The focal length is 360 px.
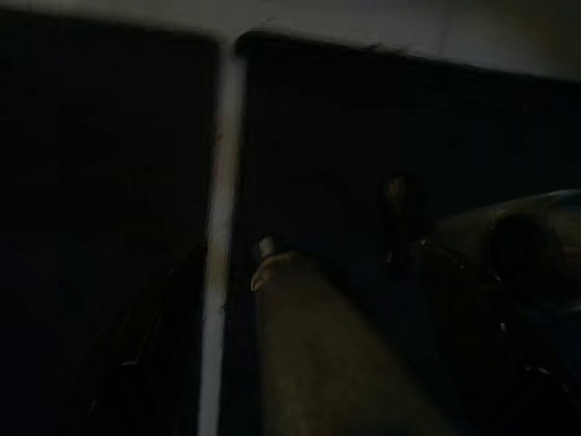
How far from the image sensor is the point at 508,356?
67 millimetres

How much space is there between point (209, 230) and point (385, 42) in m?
0.386

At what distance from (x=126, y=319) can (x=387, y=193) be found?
523 mm

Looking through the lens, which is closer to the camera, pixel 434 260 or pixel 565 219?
pixel 434 260

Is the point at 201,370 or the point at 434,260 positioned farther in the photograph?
the point at 201,370

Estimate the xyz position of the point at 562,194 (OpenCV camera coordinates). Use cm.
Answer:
(18.3, -1.6, 24.1)

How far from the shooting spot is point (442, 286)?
93mm

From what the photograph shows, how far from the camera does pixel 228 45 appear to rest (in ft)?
1.687

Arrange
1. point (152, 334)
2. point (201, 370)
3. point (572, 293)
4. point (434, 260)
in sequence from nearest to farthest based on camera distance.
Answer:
point (152, 334) → point (434, 260) → point (572, 293) → point (201, 370)

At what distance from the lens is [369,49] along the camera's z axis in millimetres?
545

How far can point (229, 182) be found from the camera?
535 mm

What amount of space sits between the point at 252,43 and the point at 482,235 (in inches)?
16.15

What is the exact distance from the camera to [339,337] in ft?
0.476

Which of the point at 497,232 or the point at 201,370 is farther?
the point at 201,370

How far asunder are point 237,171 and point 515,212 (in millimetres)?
366

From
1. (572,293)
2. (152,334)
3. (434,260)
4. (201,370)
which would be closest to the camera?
(152,334)

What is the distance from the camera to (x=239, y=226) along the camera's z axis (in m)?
0.523

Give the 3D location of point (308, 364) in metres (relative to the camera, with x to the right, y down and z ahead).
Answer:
(0.006, 0.052, 0.130)

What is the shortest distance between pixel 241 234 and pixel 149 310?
45.0cm

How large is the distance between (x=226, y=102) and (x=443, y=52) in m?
0.352

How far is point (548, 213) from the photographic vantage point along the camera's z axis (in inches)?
9.56

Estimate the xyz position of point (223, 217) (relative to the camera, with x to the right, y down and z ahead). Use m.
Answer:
(-0.097, -0.002, 0.529)

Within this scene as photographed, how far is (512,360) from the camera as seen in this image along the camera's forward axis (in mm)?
67
